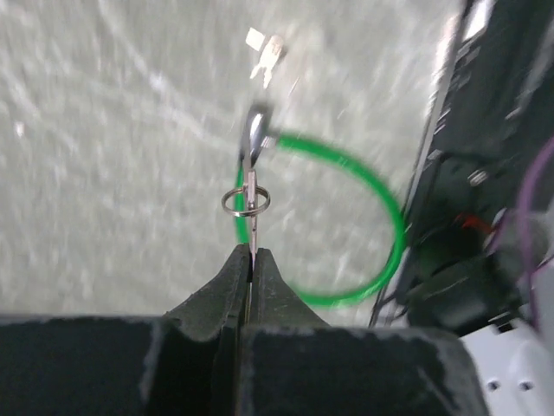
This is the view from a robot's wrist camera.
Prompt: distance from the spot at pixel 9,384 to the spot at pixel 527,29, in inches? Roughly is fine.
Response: 15

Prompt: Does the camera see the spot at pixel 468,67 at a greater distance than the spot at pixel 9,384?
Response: Yes

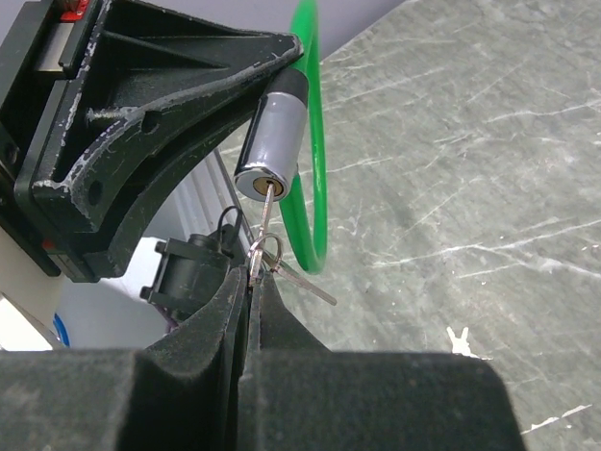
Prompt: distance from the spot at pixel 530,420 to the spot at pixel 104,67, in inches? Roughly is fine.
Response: 16

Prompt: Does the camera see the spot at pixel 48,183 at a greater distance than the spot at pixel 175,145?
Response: No

